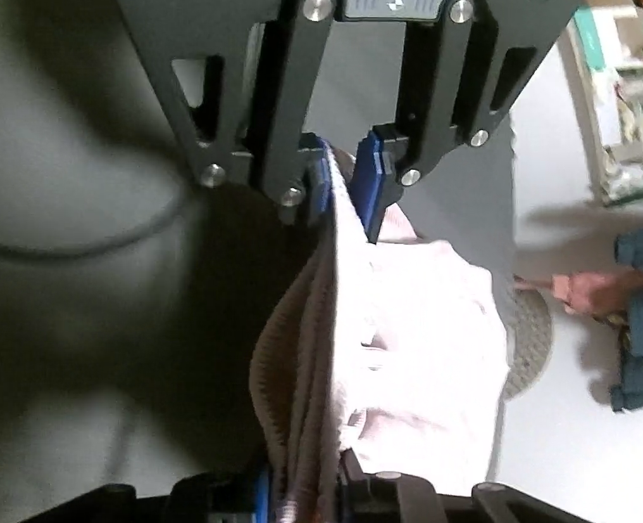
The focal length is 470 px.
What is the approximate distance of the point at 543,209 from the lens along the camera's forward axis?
1399 millimetres

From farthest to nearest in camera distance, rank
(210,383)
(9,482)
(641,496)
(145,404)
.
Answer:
(641,496) > (210,383) > (145,404) > (9,482)

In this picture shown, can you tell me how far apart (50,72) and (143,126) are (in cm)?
4.1

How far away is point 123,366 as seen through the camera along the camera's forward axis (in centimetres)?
14.2

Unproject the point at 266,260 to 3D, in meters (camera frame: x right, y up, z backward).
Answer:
(-0.024, 0.000, -0.205)

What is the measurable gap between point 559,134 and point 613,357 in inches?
32.99

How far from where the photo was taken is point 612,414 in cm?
133.9

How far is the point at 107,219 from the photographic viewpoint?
143 millimetres

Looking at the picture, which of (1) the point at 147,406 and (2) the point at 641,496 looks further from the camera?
(2) the point at 641,496

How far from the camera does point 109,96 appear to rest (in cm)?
14.6

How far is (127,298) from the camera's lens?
0.147m

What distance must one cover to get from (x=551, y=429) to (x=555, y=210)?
2.469 feet

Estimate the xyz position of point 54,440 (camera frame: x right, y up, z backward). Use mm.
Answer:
(-80, -50, -117)

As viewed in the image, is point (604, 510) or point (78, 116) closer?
point (78, 116)

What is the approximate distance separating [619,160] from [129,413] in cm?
135.4

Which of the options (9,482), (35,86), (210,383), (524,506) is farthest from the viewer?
(210,383)

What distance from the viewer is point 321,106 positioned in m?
0.258

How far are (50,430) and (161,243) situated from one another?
0.244 feet

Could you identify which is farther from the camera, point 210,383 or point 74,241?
point 210,383

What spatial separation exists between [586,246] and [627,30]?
887 millimetres

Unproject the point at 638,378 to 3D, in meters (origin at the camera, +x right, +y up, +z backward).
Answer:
(0.990, -0.313, -1.190)

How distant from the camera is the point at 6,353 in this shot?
0.109 m

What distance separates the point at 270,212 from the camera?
8.33 inches
